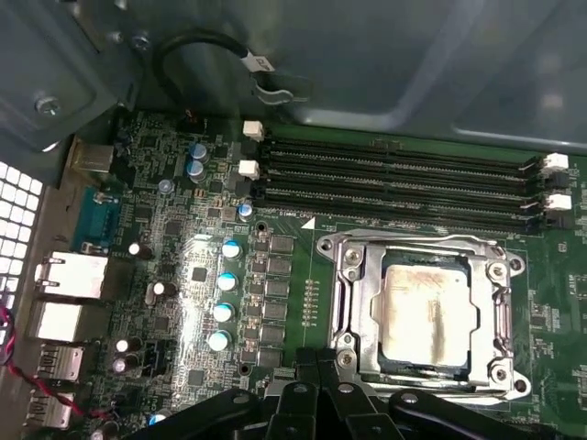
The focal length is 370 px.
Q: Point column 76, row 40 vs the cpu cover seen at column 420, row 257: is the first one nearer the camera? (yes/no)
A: yes
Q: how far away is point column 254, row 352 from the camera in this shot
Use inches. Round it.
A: about 6 in
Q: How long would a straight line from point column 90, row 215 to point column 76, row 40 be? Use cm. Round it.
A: about 8 cm
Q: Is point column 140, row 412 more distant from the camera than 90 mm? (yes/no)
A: yes
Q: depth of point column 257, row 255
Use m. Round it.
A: about 0.17 m
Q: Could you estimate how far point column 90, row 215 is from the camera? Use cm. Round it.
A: about 17 cm
